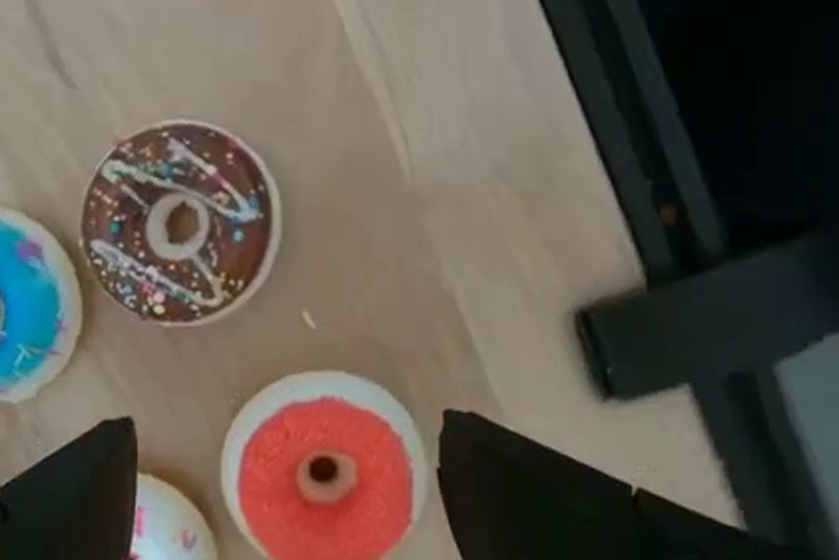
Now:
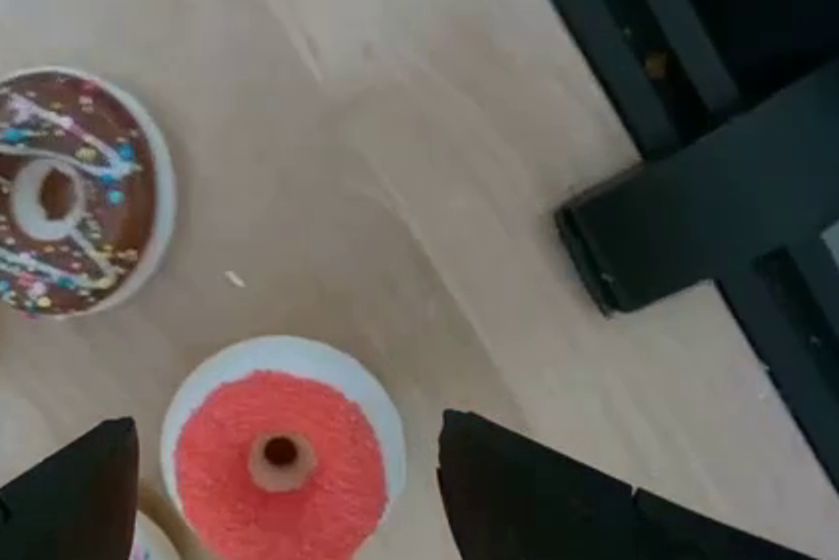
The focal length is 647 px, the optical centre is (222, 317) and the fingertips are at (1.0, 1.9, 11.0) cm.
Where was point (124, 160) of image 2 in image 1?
[251, 208]
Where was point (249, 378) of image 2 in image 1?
[316, 402]
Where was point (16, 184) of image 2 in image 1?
[153, 209]
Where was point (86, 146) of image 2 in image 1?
[223, 191]
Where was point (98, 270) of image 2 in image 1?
[211, 291]
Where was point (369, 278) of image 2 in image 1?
[418, 339]
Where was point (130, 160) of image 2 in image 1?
[255, 208]
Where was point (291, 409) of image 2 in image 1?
[346, 433]
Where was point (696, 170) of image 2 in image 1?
[689, 298]
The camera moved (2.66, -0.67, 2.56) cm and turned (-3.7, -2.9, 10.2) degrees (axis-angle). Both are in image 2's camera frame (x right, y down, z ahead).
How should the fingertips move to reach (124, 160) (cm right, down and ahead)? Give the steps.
In image 1: (251, 208)
Lens distortion: small
Without the rotation = (251, 208) rotated by (3.7, 2.9, -10.2) degrees = (260, 158)
Disparity in x = 260 - 124 = 136 px
Pixels from centre = 260 - 222 = 38 px
Depth = (focal length · move right - pixels from centre · move ahead) / disparity = (647 · 2.66 - 38 · 2.56) / 136 = (1721.02 - 97.28) / 136 = 1623.74 / 136 = 11.9 cm
Right of the camera = (x - centre x) · depth / focal length = (124 - 222) · 11.9 / 647 = -1.8 cm
Down from the camera = (y - centre y) · depth / focal length = (160 - 317) · 11.9 / 647 = -2.9 cm
From the fingertips = (right, down, depth) - fingertips = (-1.8, -2.9, 11.9) - (1.0, 1.9, 11.0) = (-2.8, -4.8, 0.9) cm
Is that point where the fingertips would close? no
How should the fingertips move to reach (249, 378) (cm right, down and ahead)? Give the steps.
In image 1: (316, 402)
Lens distortion: small
Without the rotation = (316, 402) rotated by (3.7, 2.9, -10.2) degrees = (359, 340)
Disparity in x = 359 - 249 = 110 px
Pixels from centre = 359 - 222 = 137 px
Depth = (focal length · move right - pixels from centre · move ahead) / disparity = (647 · 2.66 - 137 · 2.56) / 110 = (1721.02 - 350.72) / 110 = 1370.3 / 110 = 12.5 cm
Right of the camera = (x - centre x) · depth / focal length = (249 - 222) · 12.5 / 647 = 0.5 cm
Down from the camera = (y - centre y) · depth / focal length = (378 - 317) · 12.5 / 647 = 1.2 cm
From the fingertips = (right, down, depth) - fingertips = (0.5, 1.2, 12.5) - (1.0, 1.9, 11.0) = (-0.5, -0.7, 1.5) cm
Is that point where the fingertips would close? no
